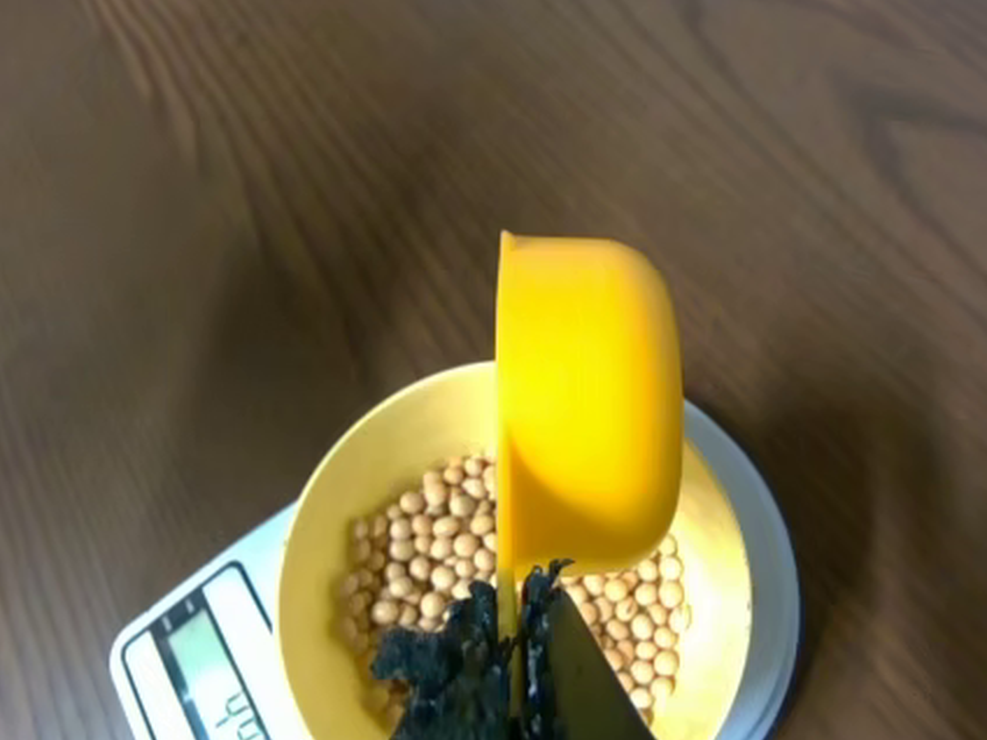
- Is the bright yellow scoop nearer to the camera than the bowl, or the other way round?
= bright yellow scoop
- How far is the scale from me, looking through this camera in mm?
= 261
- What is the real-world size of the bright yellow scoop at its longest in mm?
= 56
